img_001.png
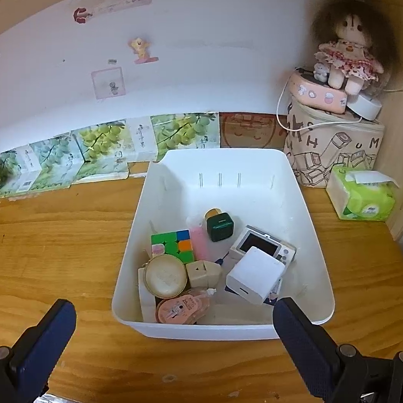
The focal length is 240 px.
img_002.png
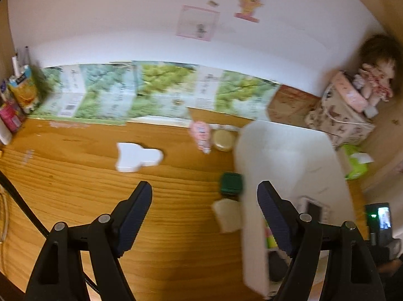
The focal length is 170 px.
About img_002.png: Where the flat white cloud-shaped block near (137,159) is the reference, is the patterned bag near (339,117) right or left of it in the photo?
Right
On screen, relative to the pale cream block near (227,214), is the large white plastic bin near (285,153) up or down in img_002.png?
Up
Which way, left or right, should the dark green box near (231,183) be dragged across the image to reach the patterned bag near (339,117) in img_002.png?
Right
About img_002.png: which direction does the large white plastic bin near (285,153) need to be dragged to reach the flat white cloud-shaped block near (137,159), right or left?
Left
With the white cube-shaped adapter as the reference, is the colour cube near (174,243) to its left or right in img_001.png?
Left
